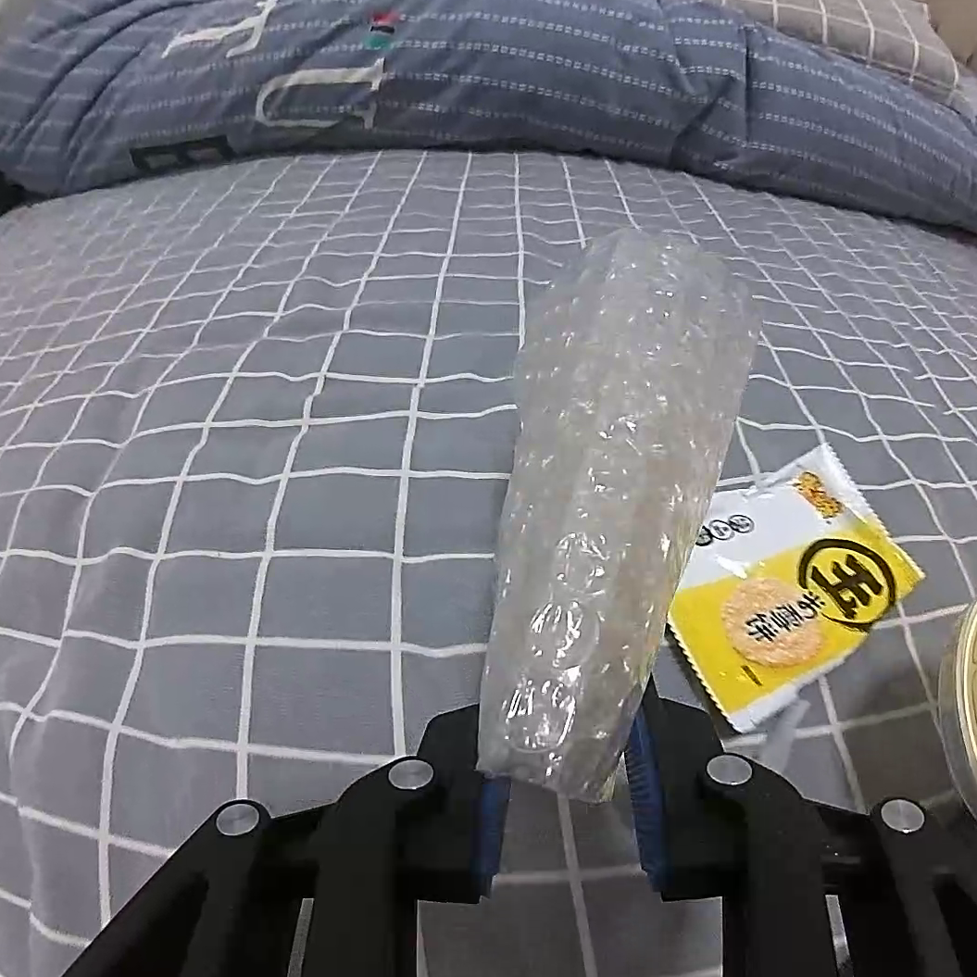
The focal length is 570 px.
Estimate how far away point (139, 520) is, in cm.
18.6
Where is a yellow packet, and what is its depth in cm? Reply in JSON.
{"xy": [795, 602], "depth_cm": 19.6}
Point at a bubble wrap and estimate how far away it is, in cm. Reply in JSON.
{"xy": [619, 500], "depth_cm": 9.4}
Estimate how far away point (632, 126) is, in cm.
49.5
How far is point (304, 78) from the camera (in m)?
0.414
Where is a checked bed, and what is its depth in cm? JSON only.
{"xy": [202, 444], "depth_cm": 21.6}
